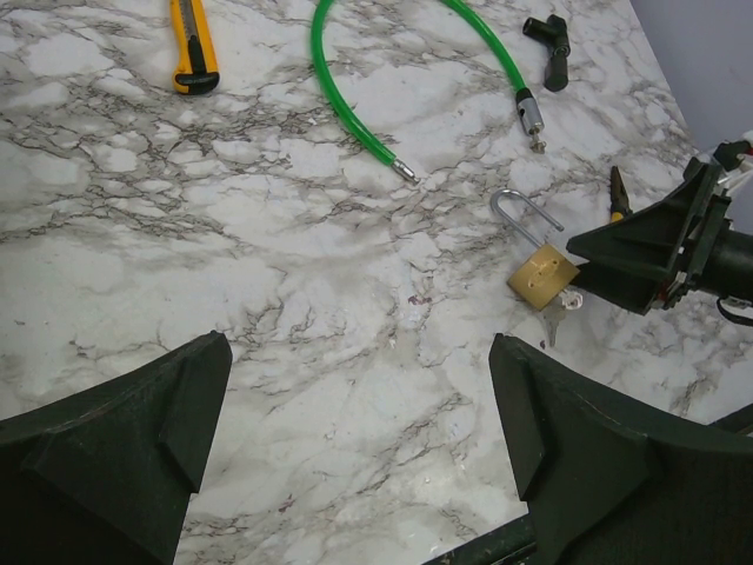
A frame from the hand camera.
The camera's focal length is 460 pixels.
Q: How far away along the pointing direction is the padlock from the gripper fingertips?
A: Around 22.5 cm to go.
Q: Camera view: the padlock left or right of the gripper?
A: From what I can see, right.
